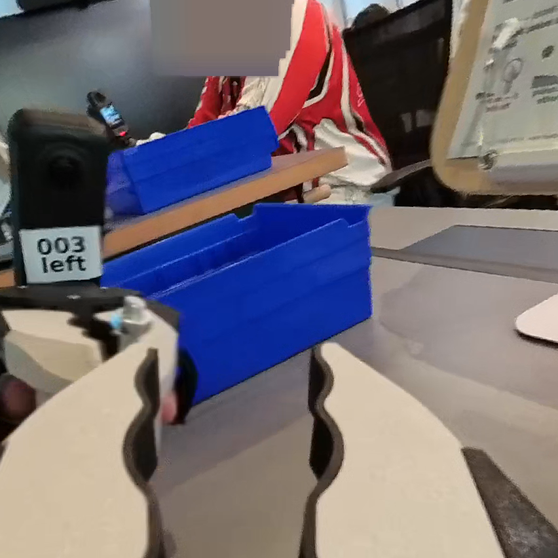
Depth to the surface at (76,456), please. 8.2 centimetres.
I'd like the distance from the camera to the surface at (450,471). 8.5 centimetres.
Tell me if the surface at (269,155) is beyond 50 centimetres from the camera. Yes.
